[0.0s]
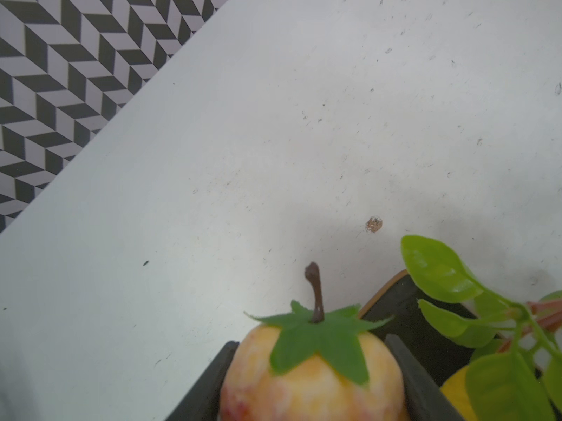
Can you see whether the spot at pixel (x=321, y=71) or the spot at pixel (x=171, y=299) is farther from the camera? The spot at pixel (x=321, y=71)
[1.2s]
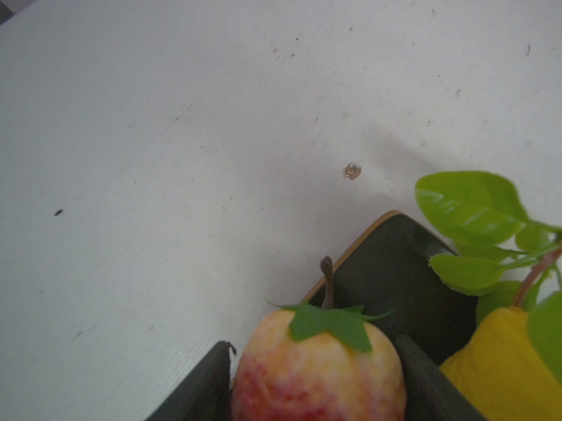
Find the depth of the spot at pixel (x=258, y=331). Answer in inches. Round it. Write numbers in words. Three inches
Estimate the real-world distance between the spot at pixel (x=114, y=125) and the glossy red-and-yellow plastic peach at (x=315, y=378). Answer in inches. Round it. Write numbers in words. Eight inches
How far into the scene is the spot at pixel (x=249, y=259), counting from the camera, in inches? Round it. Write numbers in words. Six inches
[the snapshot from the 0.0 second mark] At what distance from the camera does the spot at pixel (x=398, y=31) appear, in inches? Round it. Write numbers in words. Eight inches
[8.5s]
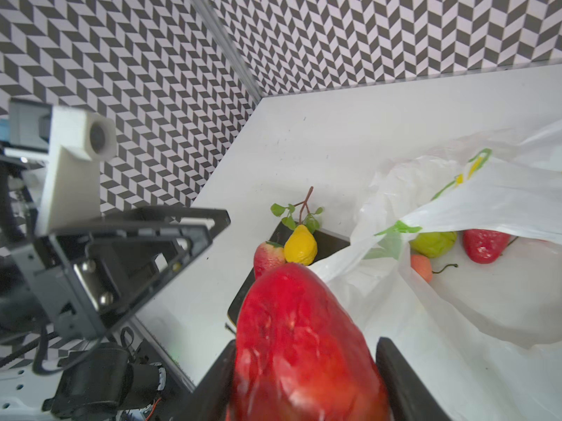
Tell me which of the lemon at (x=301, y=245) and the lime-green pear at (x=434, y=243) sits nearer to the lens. The lime-green pear
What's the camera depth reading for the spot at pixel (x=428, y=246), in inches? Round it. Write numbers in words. Eleven inches
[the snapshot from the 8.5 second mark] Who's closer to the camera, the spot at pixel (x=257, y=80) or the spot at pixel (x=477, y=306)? The spot at pixel (x=477, y=306)
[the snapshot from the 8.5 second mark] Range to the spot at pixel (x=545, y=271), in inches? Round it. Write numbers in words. Ten inches
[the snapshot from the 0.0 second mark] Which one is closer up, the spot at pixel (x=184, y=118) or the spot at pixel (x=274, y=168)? The spot at pixel (x=274, y=168)
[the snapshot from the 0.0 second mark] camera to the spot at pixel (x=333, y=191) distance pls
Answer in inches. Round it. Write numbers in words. Seven inches
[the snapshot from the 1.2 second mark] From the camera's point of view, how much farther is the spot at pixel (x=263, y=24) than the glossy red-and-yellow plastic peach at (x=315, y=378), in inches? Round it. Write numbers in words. Five inches
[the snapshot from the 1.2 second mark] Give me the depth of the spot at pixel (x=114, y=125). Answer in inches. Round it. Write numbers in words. Seven inches
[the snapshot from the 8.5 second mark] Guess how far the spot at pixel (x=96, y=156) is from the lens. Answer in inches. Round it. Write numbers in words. Seven inches
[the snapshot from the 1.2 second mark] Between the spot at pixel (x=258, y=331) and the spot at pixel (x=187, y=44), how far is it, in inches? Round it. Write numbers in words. Nine inches
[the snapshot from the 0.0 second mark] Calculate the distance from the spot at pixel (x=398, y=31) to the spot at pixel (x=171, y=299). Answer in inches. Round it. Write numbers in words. Twelve inches
